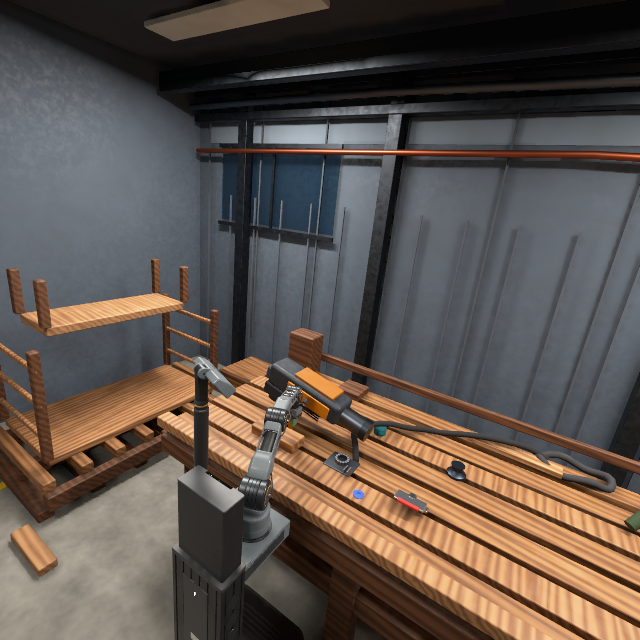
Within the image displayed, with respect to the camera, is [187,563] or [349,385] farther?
[349,385]

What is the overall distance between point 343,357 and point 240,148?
247.7 cm

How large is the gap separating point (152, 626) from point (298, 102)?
3913 mm

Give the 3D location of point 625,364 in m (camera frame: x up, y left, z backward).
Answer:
(-0.312, -2.141, -2.545)

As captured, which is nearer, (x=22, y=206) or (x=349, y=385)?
(x=349, y=385)

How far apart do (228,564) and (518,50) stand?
2.849 metres

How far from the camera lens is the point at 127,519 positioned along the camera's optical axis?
2506 mm

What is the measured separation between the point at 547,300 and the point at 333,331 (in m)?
1.935

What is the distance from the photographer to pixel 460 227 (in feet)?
9.684

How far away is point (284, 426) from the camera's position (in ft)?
5.226

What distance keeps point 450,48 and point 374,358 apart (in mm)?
2495

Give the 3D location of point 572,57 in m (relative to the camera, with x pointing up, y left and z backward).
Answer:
(1.647, -1.584, -2.279)

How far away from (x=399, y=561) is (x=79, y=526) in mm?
2221

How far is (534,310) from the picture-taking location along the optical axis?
2.783 metres

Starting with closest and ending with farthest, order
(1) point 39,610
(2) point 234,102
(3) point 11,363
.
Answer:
(1) point 39,610 → (3) point 11,363 → (2) point 234,102

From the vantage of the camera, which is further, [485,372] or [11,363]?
[11,363]

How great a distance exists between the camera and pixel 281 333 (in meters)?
4.234

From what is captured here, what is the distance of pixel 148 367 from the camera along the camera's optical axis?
4499 millimetres

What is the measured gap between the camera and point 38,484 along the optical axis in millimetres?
2393

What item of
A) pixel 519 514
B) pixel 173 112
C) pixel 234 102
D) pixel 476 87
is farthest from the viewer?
pixel 173 112

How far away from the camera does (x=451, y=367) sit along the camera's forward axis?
3.222 m

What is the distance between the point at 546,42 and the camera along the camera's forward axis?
197.2 cm

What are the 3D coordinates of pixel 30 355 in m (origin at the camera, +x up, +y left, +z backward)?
(-0.217, 1.773, -2.224)
